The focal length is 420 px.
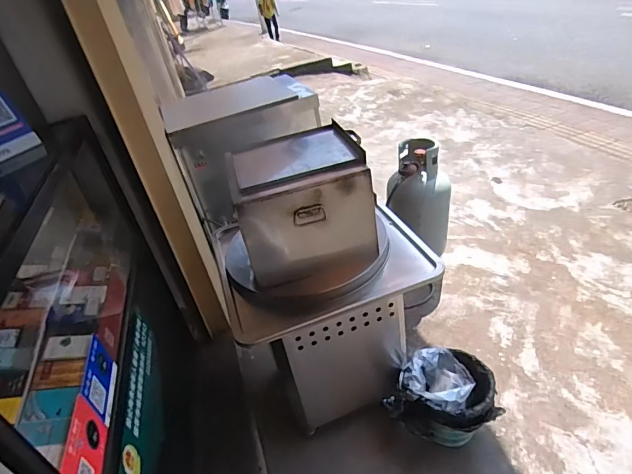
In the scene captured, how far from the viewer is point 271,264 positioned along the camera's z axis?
1177mm

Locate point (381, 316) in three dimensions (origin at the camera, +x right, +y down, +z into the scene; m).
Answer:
(0.204, 0.247, 1.315)

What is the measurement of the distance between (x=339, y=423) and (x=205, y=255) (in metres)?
0.940

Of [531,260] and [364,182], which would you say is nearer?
[364,182]

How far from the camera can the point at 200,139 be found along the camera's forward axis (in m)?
1.908

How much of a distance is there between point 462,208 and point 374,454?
1747 millimetres

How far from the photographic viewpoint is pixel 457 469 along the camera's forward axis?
1.437 m

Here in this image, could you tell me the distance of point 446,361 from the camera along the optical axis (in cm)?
153.2

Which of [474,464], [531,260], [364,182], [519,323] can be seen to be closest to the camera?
[364,182]

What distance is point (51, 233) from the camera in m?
1.226

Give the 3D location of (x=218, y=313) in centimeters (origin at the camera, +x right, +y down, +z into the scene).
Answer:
(-42.7, 33.5, 186.3)

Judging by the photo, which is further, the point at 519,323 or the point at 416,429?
the point at 519,323

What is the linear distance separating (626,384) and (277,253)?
147.1 cm

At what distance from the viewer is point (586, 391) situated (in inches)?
63.96

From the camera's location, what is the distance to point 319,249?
116.4cm

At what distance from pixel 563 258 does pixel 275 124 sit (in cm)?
169.0

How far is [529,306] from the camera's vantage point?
2.002 metres

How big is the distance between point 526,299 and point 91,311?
6.159 feet

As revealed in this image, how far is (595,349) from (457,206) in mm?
1249

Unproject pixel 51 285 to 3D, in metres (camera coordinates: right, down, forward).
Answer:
(-0.637, 0.118, 1.021)

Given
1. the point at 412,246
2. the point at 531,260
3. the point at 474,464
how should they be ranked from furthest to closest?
1. the point at 531,260
2. the point at 474,464
3. the point at 412,246

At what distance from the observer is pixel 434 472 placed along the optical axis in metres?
1.448

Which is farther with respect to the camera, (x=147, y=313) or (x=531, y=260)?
(x=531, y=260)
